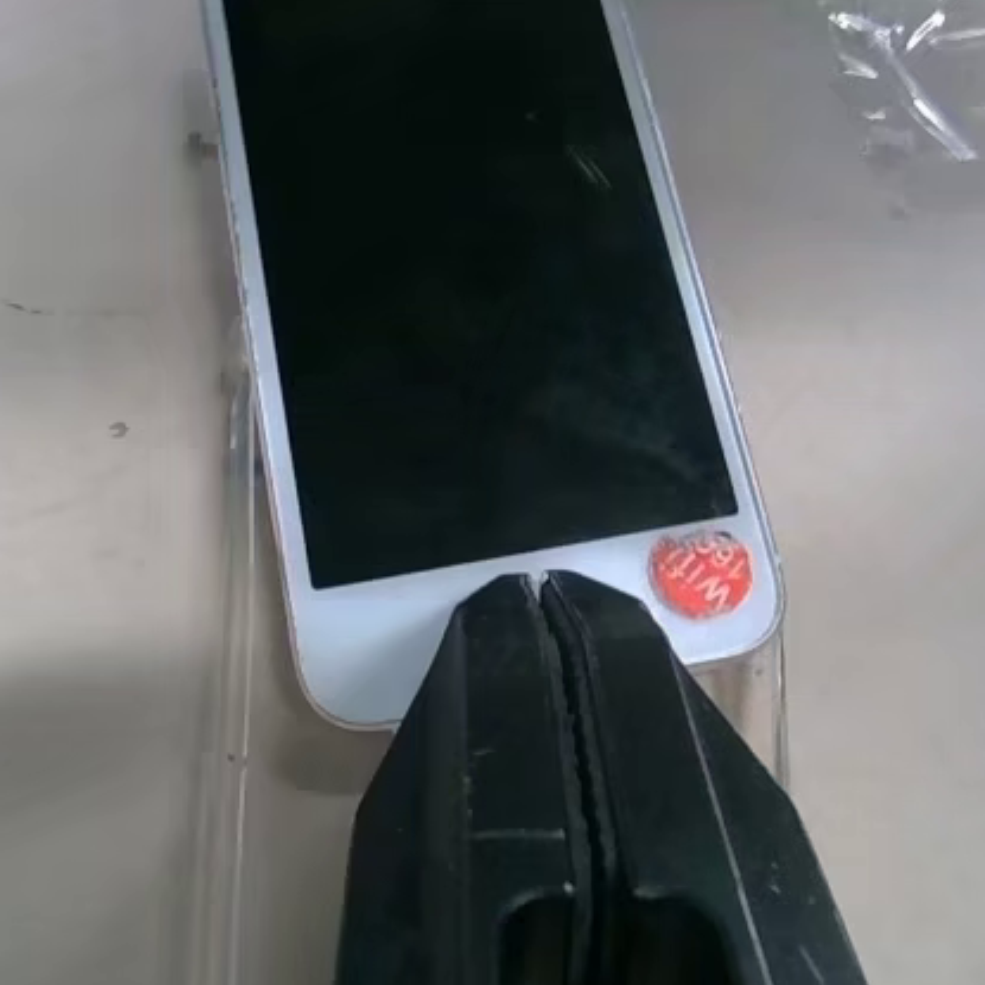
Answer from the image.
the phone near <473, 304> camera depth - 11 centimeters
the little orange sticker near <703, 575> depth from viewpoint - 10 centimeters
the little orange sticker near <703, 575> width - 1 centimeter
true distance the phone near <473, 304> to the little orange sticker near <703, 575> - 4 centimeters
